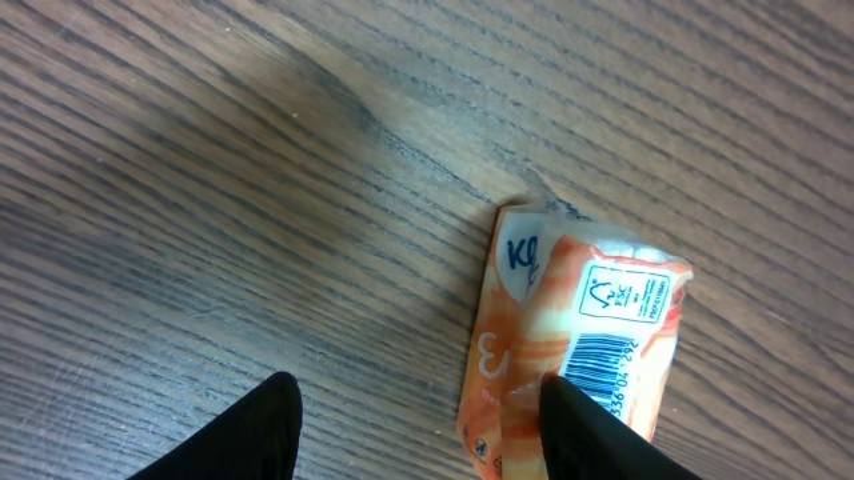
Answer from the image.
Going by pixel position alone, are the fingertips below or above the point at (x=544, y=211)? below
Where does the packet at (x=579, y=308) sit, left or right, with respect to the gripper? right
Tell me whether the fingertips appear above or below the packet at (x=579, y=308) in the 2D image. below
